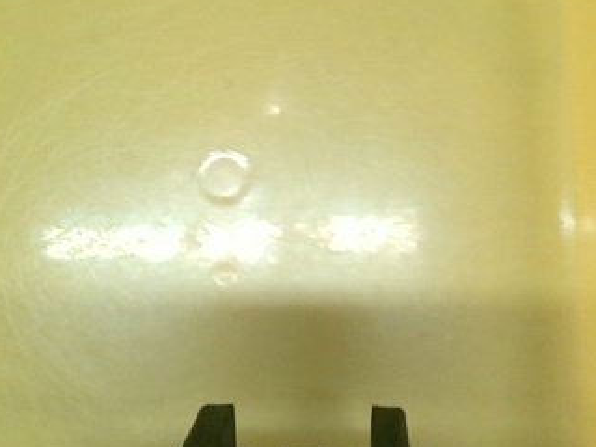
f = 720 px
Say whether the yellow tray at (313, 21) is located less than 0.1 meters from the camera that shot this.
(a) No
(b) Yes

a

Along the viewing direction, how far away is the spot at pixel (248, 69)?
(a) 0.333 meters
(b) 0.229 meters

b

How far is the spot at pixel (529, 135) from me, looking through this camera?
(a) 0.498 meters
(b) 0.227 meters
(c) 1.093 meters

b

The spot at pixel (297, 390) — depth?
(a) 0.872 meters
(b) 0.220 meters
(c) 1.735 meters
(d) 0.438 meters

b

Estimate depth: the spot at pixel (418, 434).
(a) 0.472 meters
(b) 0.219 meters

b

Is the spot at pixel (405, 392) less than 0.11 meters from the camera?
(a) No
(b) Yes

a

